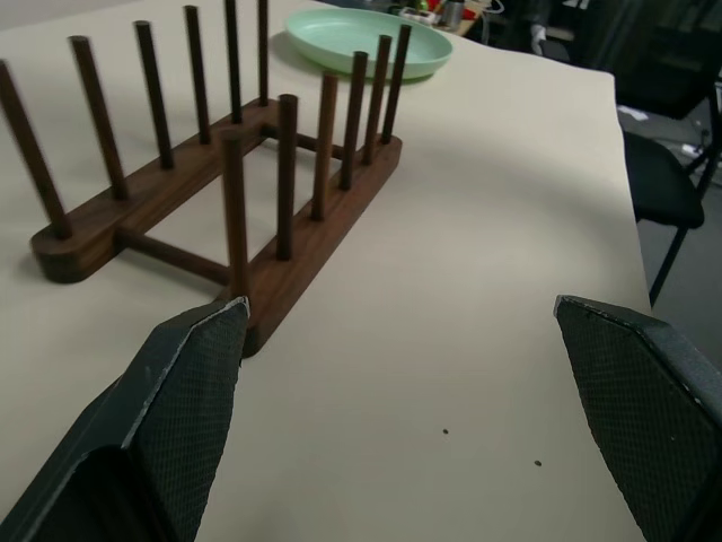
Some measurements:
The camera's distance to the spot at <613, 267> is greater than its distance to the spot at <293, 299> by 6.1cm.
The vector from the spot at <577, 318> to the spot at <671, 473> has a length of 3.5cm.
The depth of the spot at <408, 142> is 36.7cm.
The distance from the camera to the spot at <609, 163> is 39.7cm.
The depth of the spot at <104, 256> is 22.3cm.
